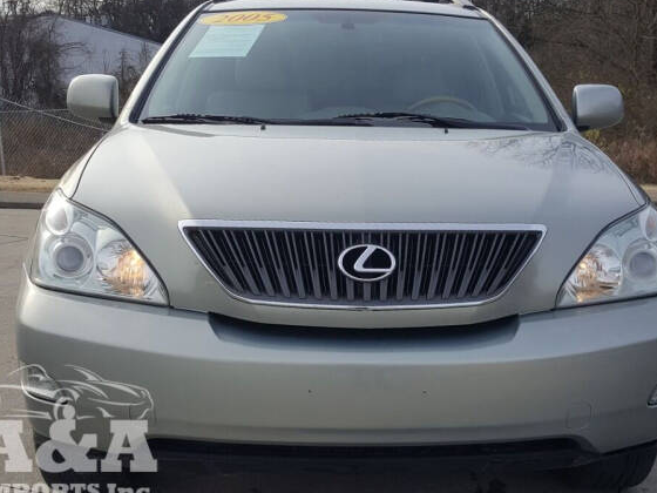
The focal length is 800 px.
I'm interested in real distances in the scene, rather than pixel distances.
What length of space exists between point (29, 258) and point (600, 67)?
2583 centimetres

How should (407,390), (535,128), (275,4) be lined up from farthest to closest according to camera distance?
(275,4) > (535,128) > (407,390)

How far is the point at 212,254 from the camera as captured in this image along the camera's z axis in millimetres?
2040

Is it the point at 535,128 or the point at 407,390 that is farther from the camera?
the point at 535,128

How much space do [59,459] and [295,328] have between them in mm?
1043

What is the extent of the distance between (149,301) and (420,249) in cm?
69

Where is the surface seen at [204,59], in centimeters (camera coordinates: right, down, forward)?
(-51, -77, 335)

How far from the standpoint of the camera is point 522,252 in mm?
2045

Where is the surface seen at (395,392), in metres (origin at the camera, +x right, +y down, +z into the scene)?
(0.16, 0.34, 1.89)

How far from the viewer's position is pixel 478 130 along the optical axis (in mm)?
2924

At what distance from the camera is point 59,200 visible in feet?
7.81

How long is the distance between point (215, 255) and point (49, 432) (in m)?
0.64

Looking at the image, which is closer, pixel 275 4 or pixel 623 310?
pixel 623 310

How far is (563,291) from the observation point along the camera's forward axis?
2.04 m

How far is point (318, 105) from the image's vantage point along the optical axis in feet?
10.3

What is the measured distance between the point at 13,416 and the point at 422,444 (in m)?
2.01

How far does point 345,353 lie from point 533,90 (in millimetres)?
1848

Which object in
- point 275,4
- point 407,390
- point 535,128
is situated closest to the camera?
point 407,390

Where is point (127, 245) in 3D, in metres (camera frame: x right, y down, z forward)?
(-0.52, 0.00, 2.14)

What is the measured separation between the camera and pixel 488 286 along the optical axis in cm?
201

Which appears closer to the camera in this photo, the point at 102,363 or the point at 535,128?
the point at 102,363

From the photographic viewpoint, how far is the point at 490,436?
1.94m

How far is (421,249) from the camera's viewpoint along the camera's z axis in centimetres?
202
